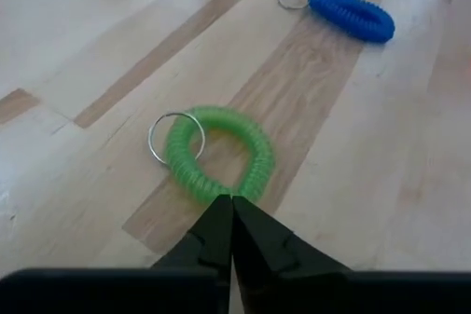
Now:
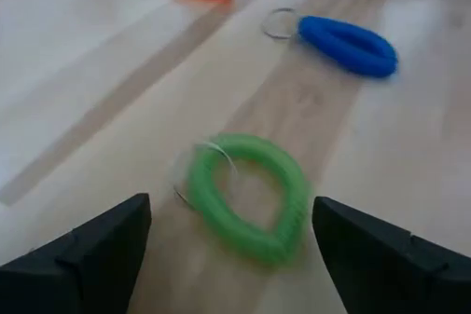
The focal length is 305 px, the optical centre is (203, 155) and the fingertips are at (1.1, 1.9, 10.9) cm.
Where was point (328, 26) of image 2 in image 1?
out of view
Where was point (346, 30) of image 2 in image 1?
[350, 2]
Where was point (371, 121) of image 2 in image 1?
[369, 77]
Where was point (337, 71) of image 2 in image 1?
[342, 37]
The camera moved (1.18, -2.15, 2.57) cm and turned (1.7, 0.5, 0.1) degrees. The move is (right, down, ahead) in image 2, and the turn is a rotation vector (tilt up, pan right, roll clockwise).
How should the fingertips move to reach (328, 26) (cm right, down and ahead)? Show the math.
Match in image 1: out of view, so can't triangulate
Depth by eye ≈ 17.1 cm
Right of the camera = (x - centre x) × depth / focal length = (328 - 203) × 17.1 / 305 = 7.0 cm
Down from the camera = (y - centre y) × depth / focal length = (26 - 155) × 17.1 / 305 = -7.2 cm
From the fingertips = (right, down, depth) - fingertips = (7.0, -7.2, 17.1) - (1.1, 1.9, 10.9) = (5.9, -9.1, 6.2) cm
Between the fingers? no
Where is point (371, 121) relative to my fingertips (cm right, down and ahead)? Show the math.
Match in image 1: (369, 77)
Lens distortion: small
Corrected for the turn = (369, 77) rotated by (-1.7, -0.5, -0.1) degrees = (364, 87)
Parallax in y = 87 - 121 = -34 px
Pixels from centre = 87 - 155 = -68 px
Depth = (focal length × move down - pixels from centre × move ahead) / parallax = (305 × (-2.15) - (-68) × 2.57) / (-34) = (-655.75 - (-174.76)) / (-34) = -480.99 / (-34) = 14.1 cm
Right of the camera = (x - centre x) × depth / focal length = (371 - 203) × 14.1 / 305 = 7.8 cm
Down from the camera = (y - centre y) × depth / focal length = (121 - 155) × 14.1 / 305 = -1.6 cm
From the fingertips = (right, down, depth) - fingertips = (7.8, -1.6, 14.1) - (1.1, 1.9, 10.9) = (6.7, -3.5, 3.2) cm
Between the fingers? no
